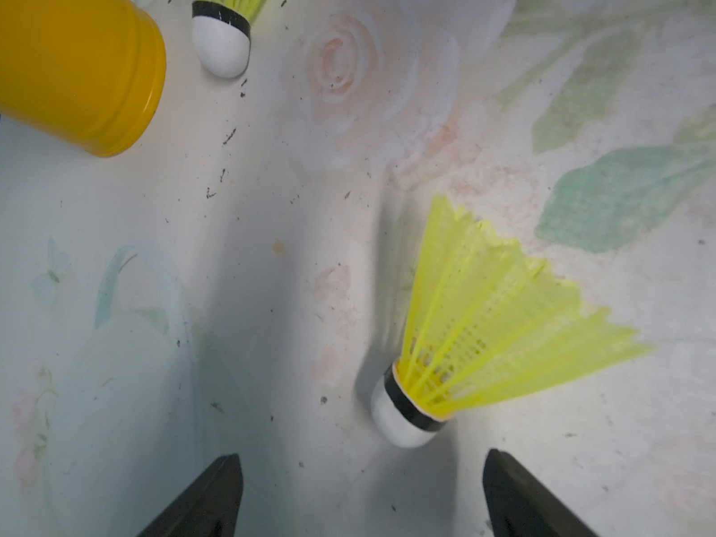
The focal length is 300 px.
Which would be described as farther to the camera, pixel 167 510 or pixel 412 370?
pixel 412 370

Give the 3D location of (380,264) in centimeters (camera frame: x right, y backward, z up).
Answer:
(1.0, -13.0, 0.1)

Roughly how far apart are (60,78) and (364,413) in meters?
0.21

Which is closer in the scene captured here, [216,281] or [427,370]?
[427,370]

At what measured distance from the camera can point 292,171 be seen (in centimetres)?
15.0

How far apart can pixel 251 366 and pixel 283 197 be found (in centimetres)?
7.9

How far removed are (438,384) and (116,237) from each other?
203 mm

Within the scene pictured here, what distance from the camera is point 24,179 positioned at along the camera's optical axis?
8.96 inches

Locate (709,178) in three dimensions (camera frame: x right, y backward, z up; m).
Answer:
(0.112, -0.097, 0.027)

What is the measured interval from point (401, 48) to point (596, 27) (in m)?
0.07

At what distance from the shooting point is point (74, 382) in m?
0.19

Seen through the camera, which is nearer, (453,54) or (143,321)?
(453,54)

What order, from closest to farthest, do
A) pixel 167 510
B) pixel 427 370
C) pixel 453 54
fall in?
pixel 167 510 < pixel 427 370 < pixel 453 54

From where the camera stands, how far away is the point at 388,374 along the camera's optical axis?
0.11m

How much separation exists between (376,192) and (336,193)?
19mm

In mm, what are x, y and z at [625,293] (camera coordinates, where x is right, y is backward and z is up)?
(91, -100, -8)

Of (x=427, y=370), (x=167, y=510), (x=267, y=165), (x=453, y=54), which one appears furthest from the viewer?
(x=267, y=165)

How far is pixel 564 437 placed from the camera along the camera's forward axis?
0.331 ft

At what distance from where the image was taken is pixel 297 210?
0.15 m

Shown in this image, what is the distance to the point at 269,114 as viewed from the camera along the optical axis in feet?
0.52

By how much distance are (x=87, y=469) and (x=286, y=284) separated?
17.1 cm

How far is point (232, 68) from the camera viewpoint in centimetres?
15.9

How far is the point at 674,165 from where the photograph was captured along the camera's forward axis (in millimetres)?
100
